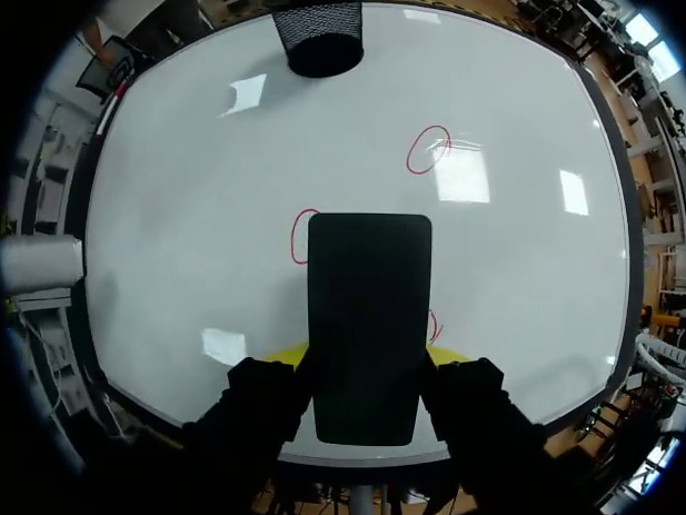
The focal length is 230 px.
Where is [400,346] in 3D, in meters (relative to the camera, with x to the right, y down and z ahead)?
(0.022, 0.035, 0.085)

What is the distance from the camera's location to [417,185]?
0.175m

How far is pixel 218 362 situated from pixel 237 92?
28.0 centimetres

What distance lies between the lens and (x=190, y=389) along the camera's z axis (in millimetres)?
190

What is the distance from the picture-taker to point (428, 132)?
0.175 m

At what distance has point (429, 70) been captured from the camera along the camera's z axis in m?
0.176

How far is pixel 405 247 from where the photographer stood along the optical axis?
0.275ft

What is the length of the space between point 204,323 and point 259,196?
0.129 m

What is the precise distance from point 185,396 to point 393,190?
312 mm

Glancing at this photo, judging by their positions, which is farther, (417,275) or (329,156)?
(329,156)

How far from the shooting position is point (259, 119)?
0.618 feet

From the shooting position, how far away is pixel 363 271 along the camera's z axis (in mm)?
86

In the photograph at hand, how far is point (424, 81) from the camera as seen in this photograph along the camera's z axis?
6.94 inches

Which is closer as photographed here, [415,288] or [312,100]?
[415,288]

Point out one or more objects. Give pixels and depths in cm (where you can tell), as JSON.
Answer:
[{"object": "black eraser", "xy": [369, 290], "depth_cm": 8.6}, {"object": "black mesh cup", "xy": [324, 35]}]

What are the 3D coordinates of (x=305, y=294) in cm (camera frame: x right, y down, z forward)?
(-3.0, 2.9, 18.1)

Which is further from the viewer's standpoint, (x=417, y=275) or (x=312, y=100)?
(x=312, y=100)

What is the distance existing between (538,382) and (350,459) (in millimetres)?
219
